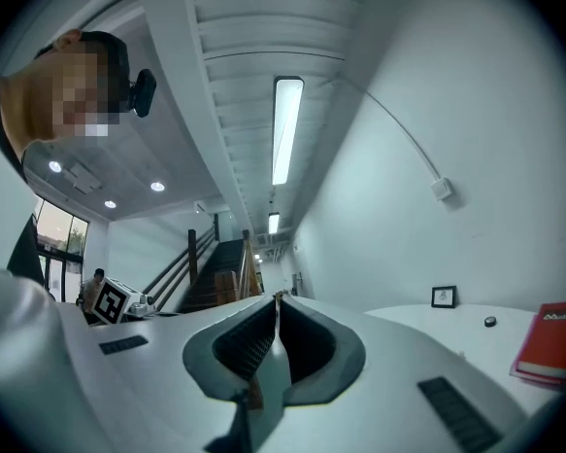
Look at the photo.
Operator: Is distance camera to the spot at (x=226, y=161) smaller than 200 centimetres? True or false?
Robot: true
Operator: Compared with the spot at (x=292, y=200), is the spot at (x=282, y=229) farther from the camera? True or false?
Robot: true
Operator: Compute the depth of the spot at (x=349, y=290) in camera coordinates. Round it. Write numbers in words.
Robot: one hundred sixty-four centimetres
